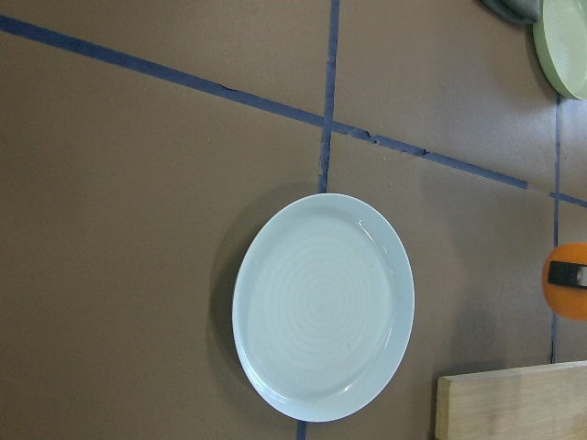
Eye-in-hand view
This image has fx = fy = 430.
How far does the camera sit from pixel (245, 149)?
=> 13.5 in.
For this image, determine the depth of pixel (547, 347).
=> 22.3 in.
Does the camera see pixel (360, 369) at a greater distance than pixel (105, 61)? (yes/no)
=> Yes.
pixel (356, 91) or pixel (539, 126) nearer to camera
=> Pixel (356, 91).
